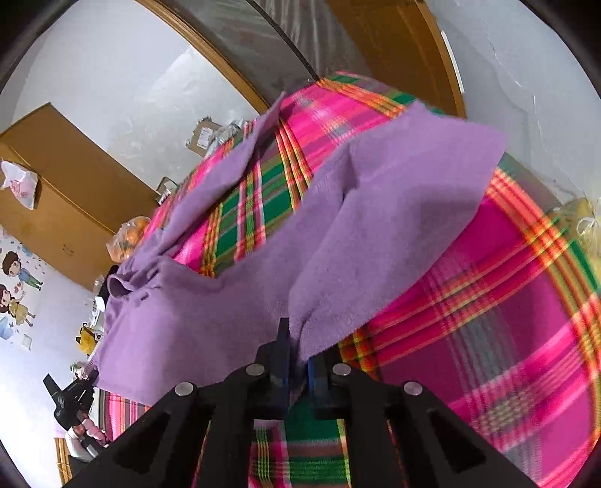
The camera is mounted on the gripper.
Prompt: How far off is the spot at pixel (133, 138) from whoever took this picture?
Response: 106.9 cm

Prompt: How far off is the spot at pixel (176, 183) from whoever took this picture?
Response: 142.8 cm

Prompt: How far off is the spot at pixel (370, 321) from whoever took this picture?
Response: 12.5 cm

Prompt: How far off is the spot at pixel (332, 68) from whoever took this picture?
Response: 120.0 cm

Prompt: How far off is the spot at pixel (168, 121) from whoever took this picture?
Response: 109.5 cm

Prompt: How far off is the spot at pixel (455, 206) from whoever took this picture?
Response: 11.2 cm

